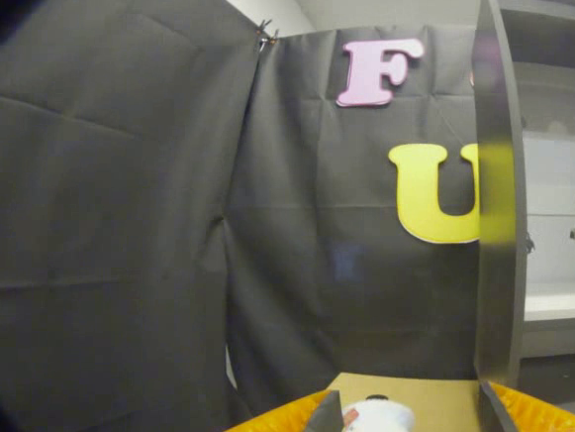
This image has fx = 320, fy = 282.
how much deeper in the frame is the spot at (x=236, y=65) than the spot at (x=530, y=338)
Around 60.6 centimetres deeper.
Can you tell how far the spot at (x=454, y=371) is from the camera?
Roughly 72.5 centimetres.
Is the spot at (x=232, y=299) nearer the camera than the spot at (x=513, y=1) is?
No.
